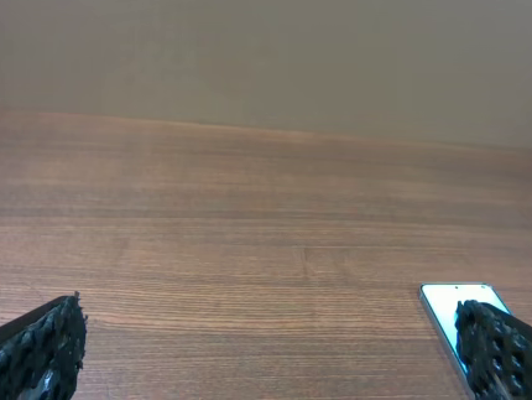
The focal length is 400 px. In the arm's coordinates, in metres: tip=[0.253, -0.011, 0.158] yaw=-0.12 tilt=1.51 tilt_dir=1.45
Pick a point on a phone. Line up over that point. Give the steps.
Phone: at (442, 295)
Going straight down, the gripper lands: below the picture
Offset right in the picture ≈ 0.161 m
Offset up in the picture ≈ 0.185 m
Picture right, in the arm's axes = (cos(yaw), sin(yaw)) = (cos(-0.12), sin(-0.12)) = (0.993, -0.120)
Picture up, in the arm's axes = (-sin(yaw), cos(yaw)) = (0.120, 0.993)
Move = offset right × picture right + offset up × picture up = 0.161 × (0.993, -0.120) + 0.185 × (0.120, 0.993) = (0.182, 0.164) m
New position = tip + move = (0.253, -0.011) + (0.182, 0.164) = (0.435, 0.153) m
Length of the move = √(0.182² + 0.164²) = 0.245 m
Lined up already (within 0.02 m)? 0.245 ≥ 0.02, so no
